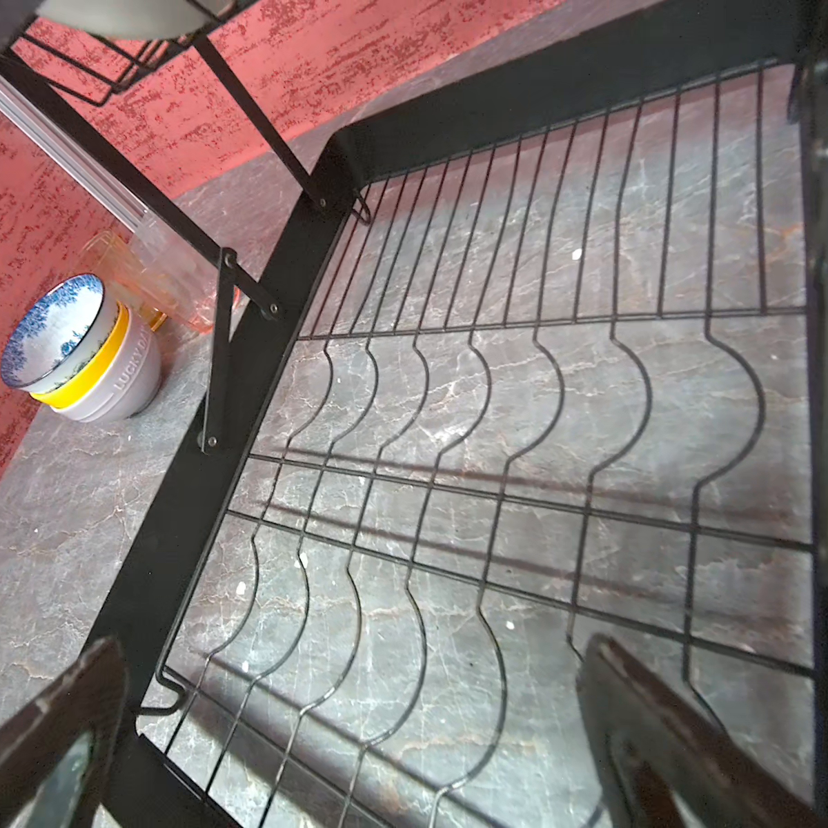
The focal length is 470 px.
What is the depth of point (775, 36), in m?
0.227
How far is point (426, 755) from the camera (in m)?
0.200
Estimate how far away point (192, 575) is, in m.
0.287
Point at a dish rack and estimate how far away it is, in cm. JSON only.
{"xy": [526, 435], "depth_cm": 23.8}
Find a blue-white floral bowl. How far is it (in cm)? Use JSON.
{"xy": [66, 326], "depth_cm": 46.7}
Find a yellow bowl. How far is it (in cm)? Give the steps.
Location: (66, 395)
Endpoints: (49, 404), (129, 322)
Size in pixels = sqrt((129 - 49)^2 + (404 - 322)^2) = 115 px
Real size ≈ 9.5 cm
Distance from the camera = focal length * real size / size in pixels = 470 * 9.5 / 115 = 38.8 cm
